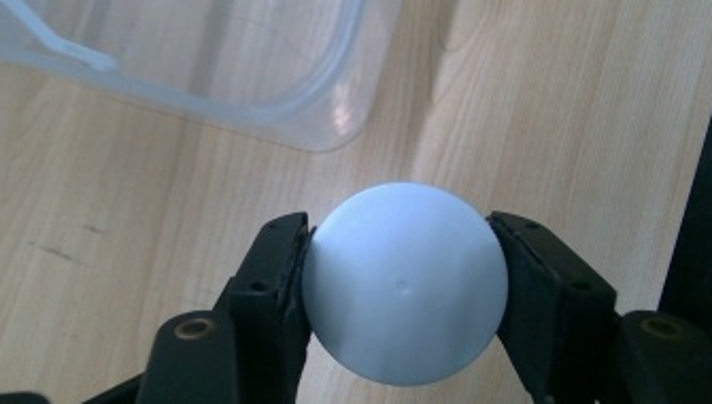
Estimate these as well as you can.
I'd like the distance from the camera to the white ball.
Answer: 8.5 centimetres
